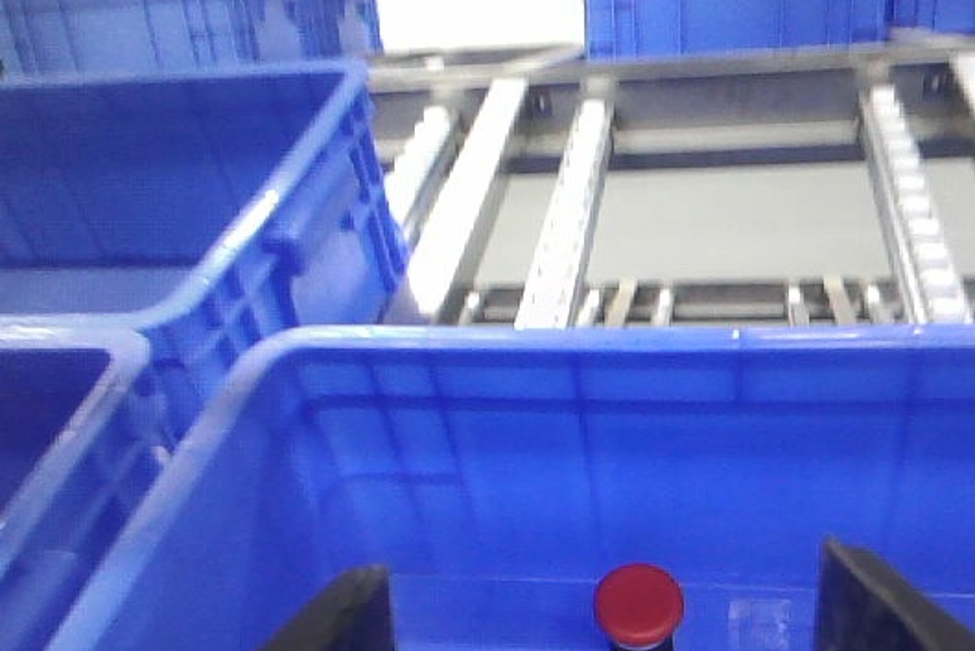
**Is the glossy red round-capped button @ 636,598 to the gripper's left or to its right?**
Right.

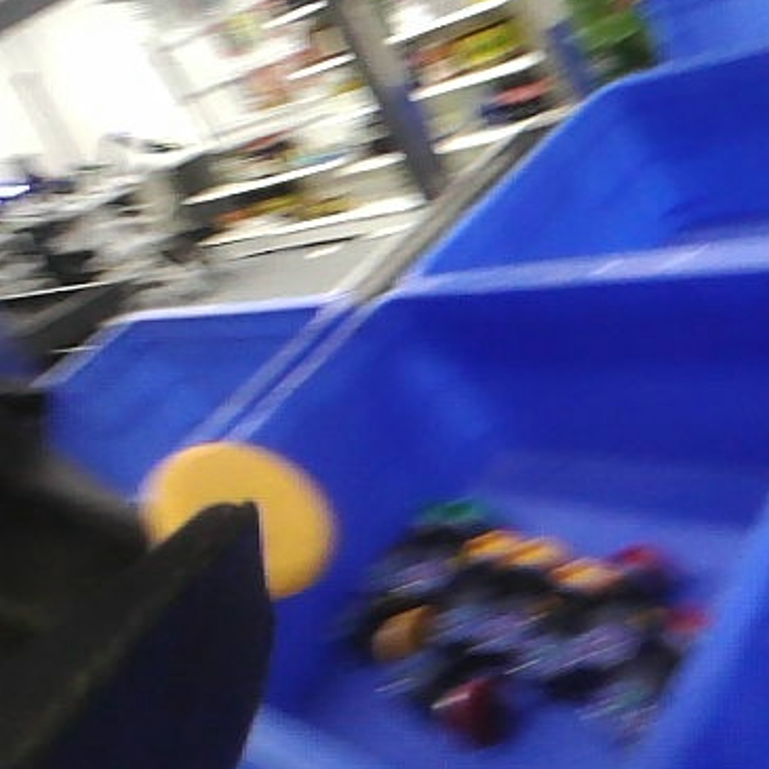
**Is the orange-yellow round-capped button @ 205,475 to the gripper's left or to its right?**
Left.

